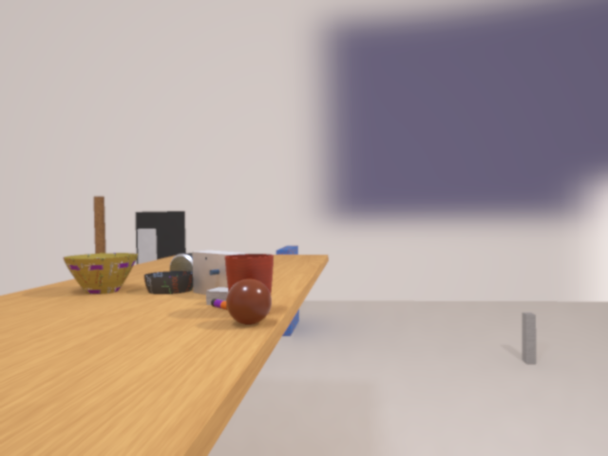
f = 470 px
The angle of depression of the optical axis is 2°.
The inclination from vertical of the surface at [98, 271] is 27°.
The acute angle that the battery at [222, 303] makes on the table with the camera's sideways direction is 48°.
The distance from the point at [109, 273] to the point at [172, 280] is 0.132 meters.
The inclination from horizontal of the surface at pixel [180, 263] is 90°.
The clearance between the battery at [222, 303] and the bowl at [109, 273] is 0.269 meters.
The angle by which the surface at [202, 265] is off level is 90°.
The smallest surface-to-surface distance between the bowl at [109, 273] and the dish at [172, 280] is 0.034 meters.
